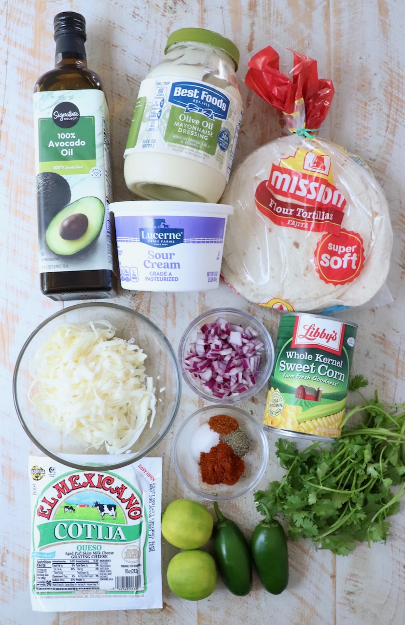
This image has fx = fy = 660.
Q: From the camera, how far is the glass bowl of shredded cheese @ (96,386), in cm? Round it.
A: roughly 62 centimetres
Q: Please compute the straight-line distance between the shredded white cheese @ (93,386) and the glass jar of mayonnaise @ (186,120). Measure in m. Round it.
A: roughly 0.26 metres
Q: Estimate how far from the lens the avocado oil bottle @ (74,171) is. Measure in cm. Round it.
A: roughly 60 centimetres
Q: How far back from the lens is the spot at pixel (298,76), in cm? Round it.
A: roughly 63 centimetres
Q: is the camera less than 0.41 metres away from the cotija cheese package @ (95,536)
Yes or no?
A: no
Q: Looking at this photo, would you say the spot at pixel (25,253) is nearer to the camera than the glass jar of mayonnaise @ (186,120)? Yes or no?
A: no
